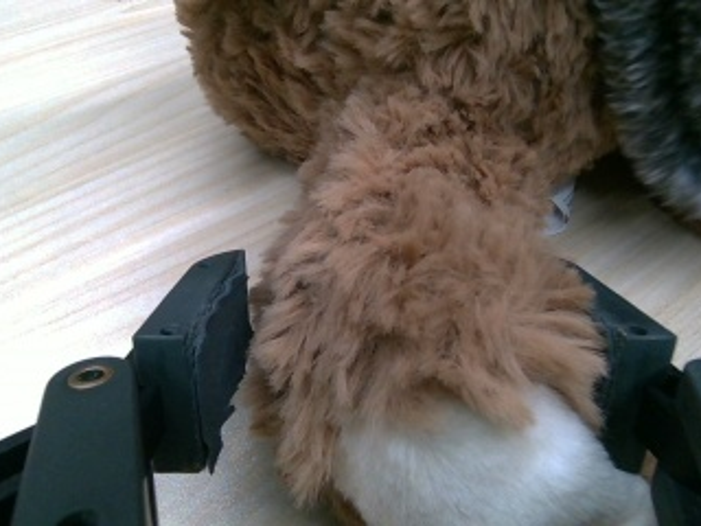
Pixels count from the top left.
the spot at pixel (12, 25) vs the spot at pixel (588, 299) farther = The spot at pixel (12, 25).
the spot at pixel (493, 323) depth = 2.4 inches.
far object the spot at pixel (40, 132) vs the spot at pixel (649, 334) = The spot at pixel (40, 132).
